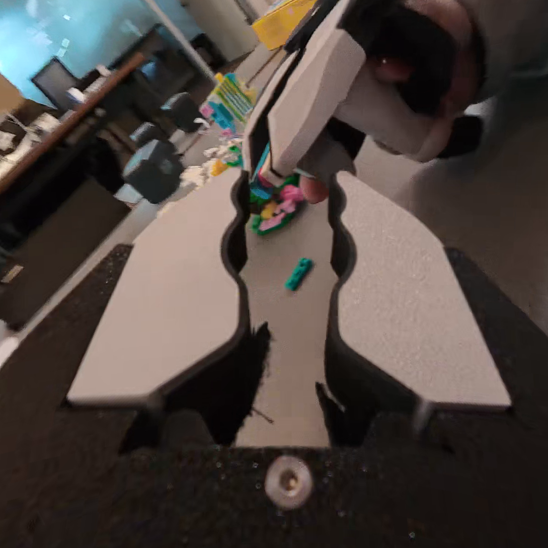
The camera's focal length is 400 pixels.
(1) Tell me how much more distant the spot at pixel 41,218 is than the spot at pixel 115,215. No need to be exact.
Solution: 115cm.
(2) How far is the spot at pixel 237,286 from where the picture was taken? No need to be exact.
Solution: 8cm.
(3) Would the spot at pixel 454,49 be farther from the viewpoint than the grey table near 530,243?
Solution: Nope.
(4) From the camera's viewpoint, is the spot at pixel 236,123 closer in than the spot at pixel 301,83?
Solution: Nope.
